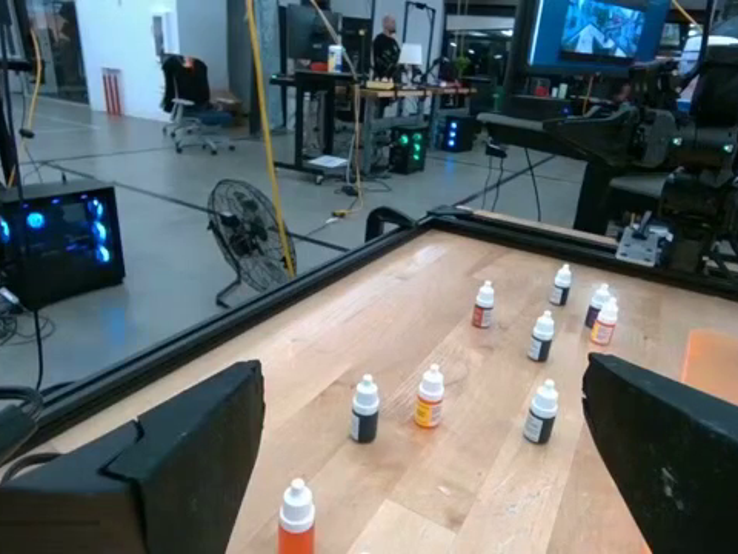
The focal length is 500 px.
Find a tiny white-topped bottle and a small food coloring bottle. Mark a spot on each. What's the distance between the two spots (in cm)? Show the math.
Tiny white-topped bottle: at (543, 333), depth ≈ 45.9 cm
Small food coloring bottle: at (429, 390), depth ≈ 36.1 cm
Difference in the image plane ≈ 12.0 cm
Depth difference = 45.9 − 36.1 = 9.8 cm
Straight-line distance = √(difference in the image plane² + depth difference²) = √(12.0² + 9.8²) = 15.5 cm
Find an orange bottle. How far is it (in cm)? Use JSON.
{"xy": [297, 514], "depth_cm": 25.2}
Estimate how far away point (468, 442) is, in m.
0.362
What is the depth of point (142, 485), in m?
0.060
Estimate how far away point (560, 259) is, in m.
0.733
